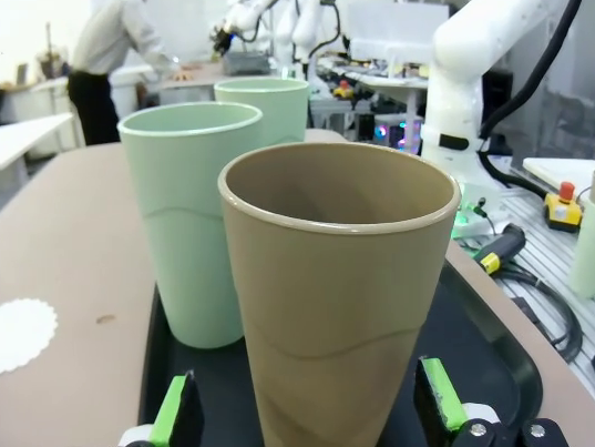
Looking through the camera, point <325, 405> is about 146 millimetres away.
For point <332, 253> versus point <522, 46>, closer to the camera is point <332, 253>.
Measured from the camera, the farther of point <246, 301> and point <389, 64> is point <389, 64>.
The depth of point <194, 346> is 277 millimetres.
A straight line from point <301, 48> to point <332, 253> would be 2046 millimetres long.
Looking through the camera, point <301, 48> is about 1943 millimetres away.
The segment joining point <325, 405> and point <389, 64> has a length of 2212 millimetres.
